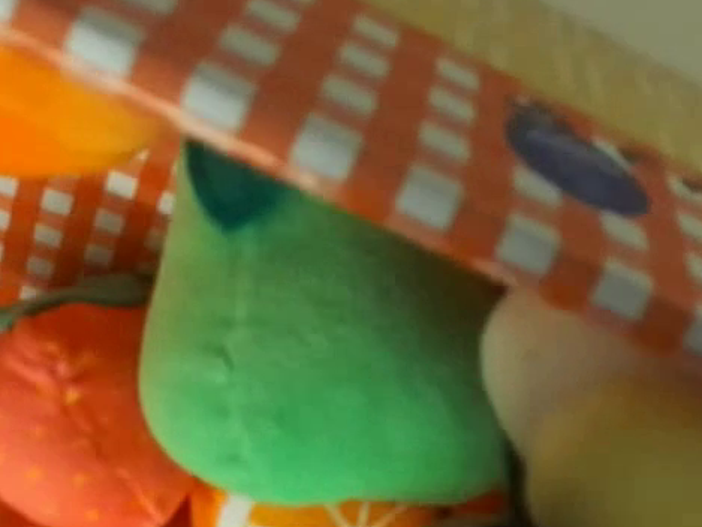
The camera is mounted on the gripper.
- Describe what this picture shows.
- A blurry close-up shows soft toys that look like fruit, including a green one and a red one with small yellow spots, by a red and white checked edge.
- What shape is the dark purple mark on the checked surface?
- It is an oval.
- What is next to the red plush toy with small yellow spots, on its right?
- A green plush toy is next to it.
- Let me know the depth of pixel (6, 267).
- The estimated depth of pixel (6, 267) from the camera is 24.9 centimeters.
